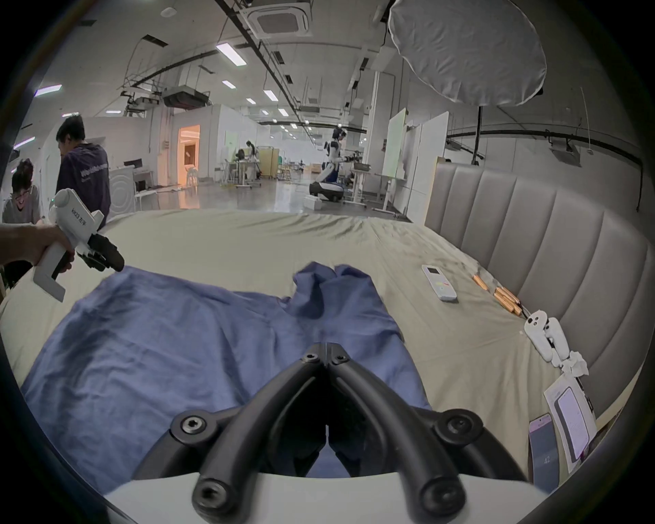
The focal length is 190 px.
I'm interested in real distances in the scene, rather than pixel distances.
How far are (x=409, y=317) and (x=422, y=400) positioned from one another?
16.4 cm

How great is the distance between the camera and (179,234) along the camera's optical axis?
52.2 centimetres

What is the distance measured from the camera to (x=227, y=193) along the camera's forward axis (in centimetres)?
405.0

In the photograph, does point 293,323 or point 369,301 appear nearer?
point 293,323

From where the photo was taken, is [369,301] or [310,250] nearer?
[369,301]

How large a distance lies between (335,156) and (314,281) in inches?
146.14

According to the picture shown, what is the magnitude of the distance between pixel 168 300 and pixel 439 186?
1049 millimetres

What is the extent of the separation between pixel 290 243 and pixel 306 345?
0.351m

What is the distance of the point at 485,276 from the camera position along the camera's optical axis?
0.472 m

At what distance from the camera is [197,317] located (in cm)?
25.2

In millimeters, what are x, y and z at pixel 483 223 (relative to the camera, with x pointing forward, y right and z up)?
(523, 539, 135)

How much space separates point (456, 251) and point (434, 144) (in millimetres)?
2409

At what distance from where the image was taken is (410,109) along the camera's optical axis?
4.828 metres

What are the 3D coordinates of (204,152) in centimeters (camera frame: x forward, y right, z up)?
(516.6, -433.7, 385.1)

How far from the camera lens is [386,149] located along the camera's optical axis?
3.802 metres

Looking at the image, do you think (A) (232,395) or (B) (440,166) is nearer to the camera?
(A) (232,395)

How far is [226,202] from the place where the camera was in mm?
3342

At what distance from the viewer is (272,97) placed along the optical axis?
17.294 ft

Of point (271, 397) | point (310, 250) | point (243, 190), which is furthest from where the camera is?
point (243, 190)

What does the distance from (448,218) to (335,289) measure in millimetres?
677

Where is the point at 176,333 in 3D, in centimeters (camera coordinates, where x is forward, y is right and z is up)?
(21.4, -22.1, -10.4)

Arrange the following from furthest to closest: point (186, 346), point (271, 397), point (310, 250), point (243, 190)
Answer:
1. point (243, 190)
2. point (310, 250)
3. point (186, 346)
4. point (271, 397)

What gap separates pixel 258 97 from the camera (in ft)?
16.969
